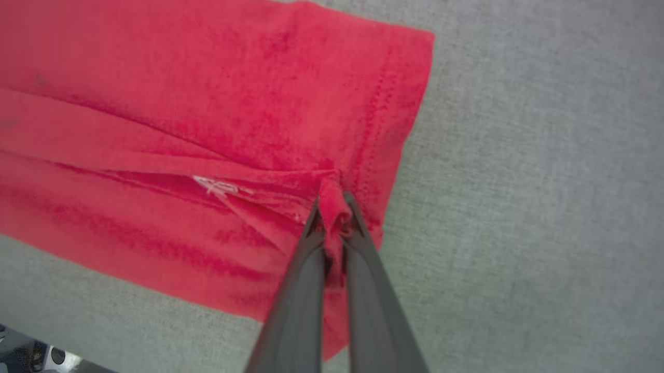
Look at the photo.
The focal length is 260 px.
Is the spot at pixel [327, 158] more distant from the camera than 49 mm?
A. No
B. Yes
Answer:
B.
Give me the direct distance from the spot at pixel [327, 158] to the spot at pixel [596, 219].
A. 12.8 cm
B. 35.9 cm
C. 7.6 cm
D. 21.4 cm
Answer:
A.
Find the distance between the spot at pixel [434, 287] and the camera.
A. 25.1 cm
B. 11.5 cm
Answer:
B.
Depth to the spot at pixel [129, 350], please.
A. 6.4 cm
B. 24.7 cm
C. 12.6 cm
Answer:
C.
